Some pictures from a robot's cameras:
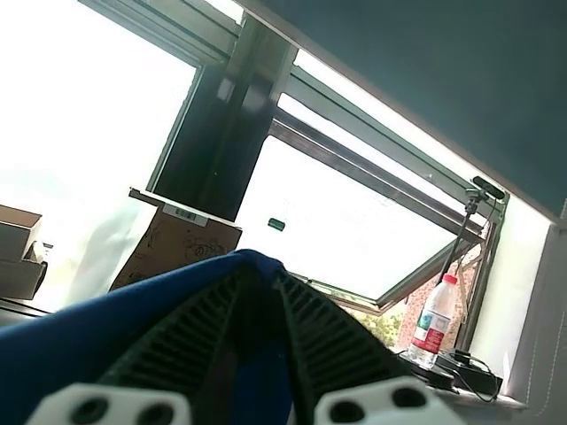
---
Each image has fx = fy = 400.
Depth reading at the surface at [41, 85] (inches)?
~26.4 inches
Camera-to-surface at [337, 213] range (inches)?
~44.1 inches
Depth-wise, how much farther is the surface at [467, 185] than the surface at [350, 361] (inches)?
~43.9 inches
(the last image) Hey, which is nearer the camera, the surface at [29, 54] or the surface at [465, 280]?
The surface at [29, 54]
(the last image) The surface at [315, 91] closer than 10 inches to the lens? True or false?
False
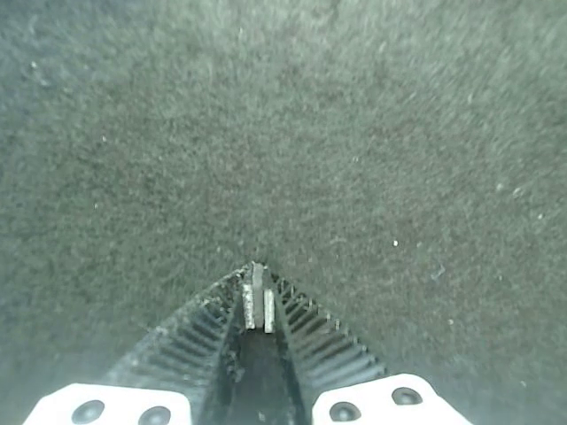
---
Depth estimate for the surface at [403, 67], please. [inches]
~4.6 inches
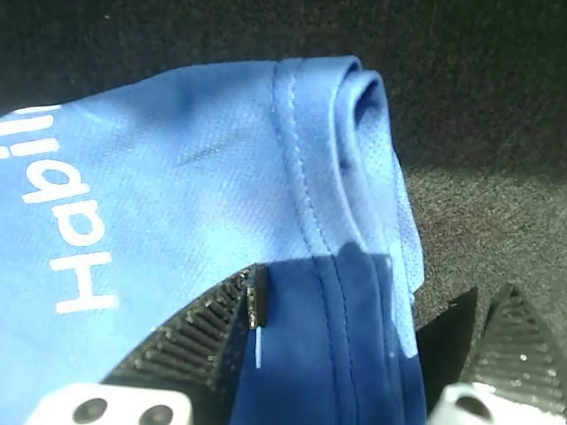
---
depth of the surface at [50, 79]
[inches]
~5.6 inches
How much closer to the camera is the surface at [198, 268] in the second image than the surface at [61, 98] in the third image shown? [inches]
0.9 inches
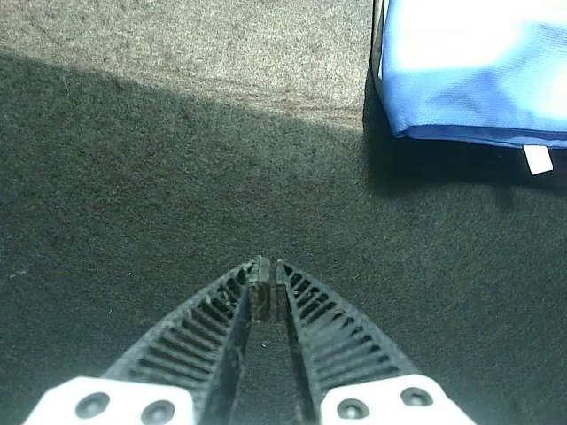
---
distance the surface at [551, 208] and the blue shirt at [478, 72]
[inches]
~5.0 inches
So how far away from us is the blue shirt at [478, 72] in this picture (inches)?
~8.8 inches
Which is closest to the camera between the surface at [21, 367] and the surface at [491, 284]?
The surface at [21, 367]
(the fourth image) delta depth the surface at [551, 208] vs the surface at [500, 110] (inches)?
~2.3 inches
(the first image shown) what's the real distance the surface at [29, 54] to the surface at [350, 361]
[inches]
~29.8 inches
